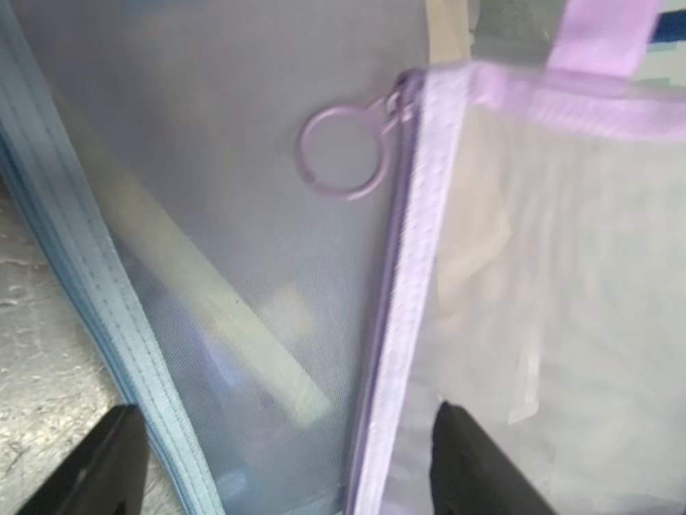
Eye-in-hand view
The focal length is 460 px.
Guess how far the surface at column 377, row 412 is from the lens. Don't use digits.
One hundred eighty-three millimetres.
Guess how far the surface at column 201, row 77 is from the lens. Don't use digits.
One hundred seventeen millimetres.
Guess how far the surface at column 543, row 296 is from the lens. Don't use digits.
One hundred fifty-five millimetres.
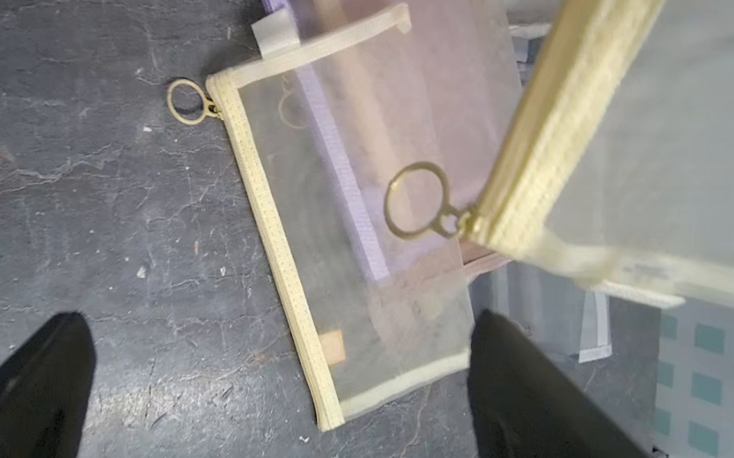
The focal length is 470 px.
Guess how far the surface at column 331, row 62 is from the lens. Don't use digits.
Two hundred sixty-two millimetres.
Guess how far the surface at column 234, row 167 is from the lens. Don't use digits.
Two hundred fifty-seven millimetres.
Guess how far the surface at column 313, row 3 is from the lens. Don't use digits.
Two hundred fifty-two millimetres.
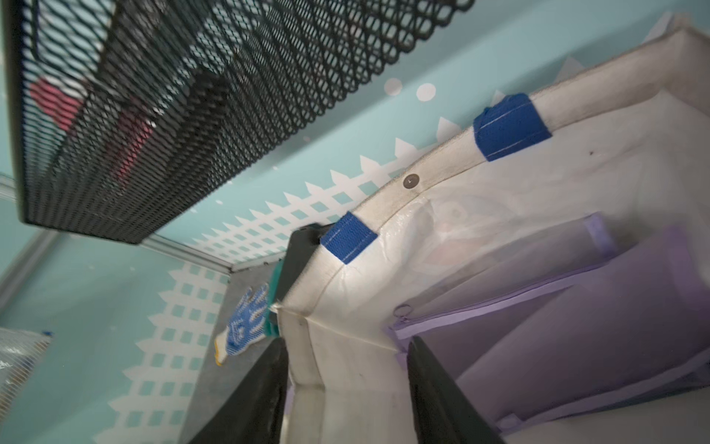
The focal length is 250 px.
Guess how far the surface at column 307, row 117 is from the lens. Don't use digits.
One hundred eight millimetres.
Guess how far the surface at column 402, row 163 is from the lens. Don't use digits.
Three hundred seventy-one millimetres.
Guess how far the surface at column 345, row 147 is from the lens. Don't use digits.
Three hundred sixty-one millimetres.
